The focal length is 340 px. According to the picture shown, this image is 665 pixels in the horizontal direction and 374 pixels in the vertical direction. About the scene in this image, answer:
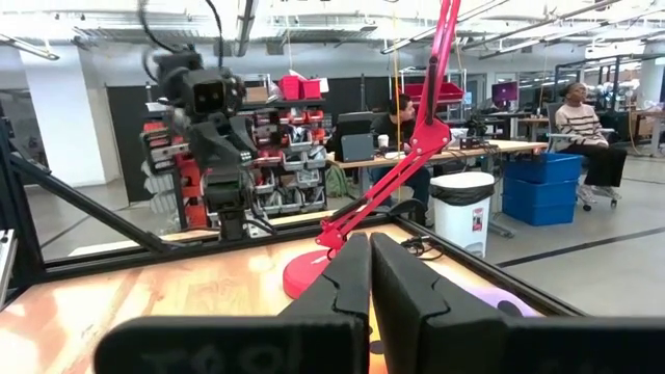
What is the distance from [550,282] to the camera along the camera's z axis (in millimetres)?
1934

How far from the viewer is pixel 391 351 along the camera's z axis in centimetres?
7.9

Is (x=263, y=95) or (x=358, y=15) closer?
(x=263, y=95)

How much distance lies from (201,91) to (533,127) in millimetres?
5261

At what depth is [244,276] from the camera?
1.881 feet

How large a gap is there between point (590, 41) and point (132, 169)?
252.96 inches

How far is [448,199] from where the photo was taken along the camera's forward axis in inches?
84.77

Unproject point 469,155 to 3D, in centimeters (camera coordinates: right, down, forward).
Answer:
(96.5, -25.0, 242.9)

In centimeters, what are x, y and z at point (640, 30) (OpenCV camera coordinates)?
(435.5, -227.5, 478.5)

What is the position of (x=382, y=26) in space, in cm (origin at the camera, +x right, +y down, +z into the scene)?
(66.2, -227.1, 466.8)

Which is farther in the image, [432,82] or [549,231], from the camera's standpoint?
[549,231]

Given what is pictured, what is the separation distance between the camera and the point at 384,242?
9.6 centimetres

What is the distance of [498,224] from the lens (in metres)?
2.740

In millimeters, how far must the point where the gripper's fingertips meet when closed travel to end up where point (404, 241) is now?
549

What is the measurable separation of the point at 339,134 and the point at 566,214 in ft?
6.789

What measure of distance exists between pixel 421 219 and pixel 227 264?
17.85 inches

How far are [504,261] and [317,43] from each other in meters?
3.857

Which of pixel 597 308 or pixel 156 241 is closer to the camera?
pixel 156 241

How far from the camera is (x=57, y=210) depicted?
12.704 ft

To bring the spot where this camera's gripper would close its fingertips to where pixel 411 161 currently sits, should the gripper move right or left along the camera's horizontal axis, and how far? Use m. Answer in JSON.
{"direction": "right", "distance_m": 0.097}

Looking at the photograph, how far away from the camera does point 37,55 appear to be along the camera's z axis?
3965 millimetres

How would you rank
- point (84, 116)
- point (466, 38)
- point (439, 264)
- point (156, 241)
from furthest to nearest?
point (466, 38)
point (84, 116)
point (156, 241)
point (439, 264)

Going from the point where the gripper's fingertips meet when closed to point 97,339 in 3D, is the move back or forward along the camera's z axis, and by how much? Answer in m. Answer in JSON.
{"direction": "forward", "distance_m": 0.320}

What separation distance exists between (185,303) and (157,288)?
0.089m

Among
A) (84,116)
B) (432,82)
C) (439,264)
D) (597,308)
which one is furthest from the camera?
(84,116)

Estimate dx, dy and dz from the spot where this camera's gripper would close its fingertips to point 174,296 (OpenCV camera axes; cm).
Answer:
(-26.2, 14.8, 41.4)

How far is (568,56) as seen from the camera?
5048mm
